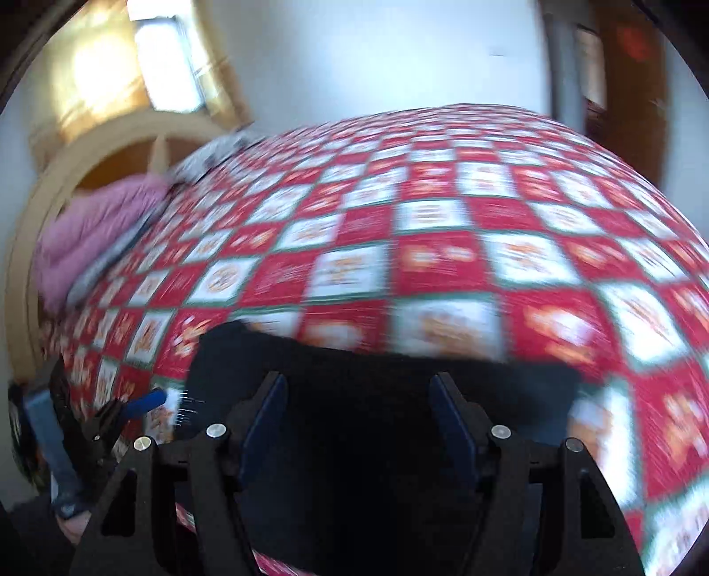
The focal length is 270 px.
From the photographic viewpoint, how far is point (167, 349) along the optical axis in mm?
264

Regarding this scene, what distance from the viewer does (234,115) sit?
1.39 metres

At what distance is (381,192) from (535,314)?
12.47 inches

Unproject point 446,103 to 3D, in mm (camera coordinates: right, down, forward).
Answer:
(723, -1638, 1682)

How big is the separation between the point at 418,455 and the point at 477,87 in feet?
8.12

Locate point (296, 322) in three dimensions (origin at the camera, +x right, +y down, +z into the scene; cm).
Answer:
(-5.7, 1.6, 25.3)

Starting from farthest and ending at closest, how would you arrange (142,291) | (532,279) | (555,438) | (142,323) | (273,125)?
(273,125), (142,291), (142,323), (532,279), (555,438)

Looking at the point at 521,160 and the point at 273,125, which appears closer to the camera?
the point at 521,160

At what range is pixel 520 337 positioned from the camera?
0.576ft

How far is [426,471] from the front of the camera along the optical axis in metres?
0.13

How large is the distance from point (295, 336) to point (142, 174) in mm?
1359

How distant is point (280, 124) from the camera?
1.99 meters

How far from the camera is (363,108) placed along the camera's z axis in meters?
1.83

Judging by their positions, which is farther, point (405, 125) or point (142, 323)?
point (405, 125)

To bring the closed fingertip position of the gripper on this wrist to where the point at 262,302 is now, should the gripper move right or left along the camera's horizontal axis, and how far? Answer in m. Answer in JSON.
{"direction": "left", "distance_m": 0.103}

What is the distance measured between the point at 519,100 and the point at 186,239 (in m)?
2.52

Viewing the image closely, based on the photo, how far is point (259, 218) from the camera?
440mm

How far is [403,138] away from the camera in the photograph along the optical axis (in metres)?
0.65

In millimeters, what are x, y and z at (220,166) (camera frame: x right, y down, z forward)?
(-604, -615, 988)

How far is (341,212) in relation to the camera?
15.58 inches

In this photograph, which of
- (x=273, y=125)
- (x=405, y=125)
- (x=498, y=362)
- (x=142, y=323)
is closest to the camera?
(x=498, y=362)

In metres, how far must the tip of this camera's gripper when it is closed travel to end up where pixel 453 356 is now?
0.09

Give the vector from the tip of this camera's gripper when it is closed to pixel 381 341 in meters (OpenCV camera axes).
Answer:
(0.018, -0.008, 0.083)

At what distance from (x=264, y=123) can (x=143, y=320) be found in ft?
7.95

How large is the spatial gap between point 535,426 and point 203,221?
0.65 metres

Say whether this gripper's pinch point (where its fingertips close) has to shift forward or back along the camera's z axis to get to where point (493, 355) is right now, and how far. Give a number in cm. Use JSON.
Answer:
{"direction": "forward", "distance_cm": 4.5}
